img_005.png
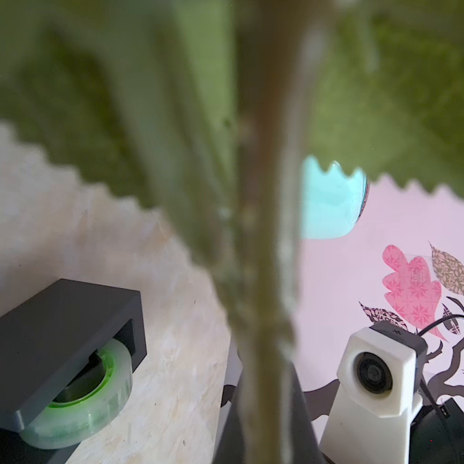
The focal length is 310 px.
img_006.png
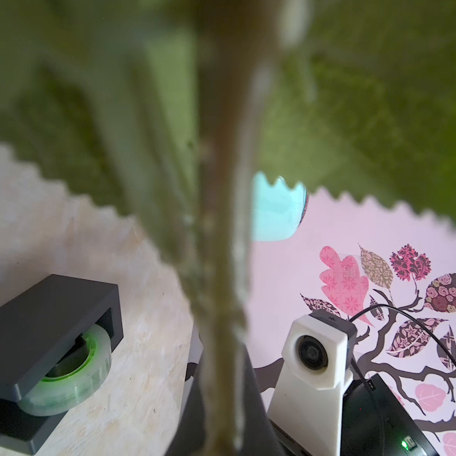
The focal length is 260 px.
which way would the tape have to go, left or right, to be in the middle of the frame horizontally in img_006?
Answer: right
